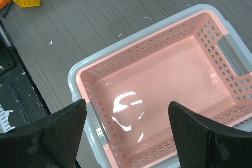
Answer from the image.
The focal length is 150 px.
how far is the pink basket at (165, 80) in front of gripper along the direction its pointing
0.163 m

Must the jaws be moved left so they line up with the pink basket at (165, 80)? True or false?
false

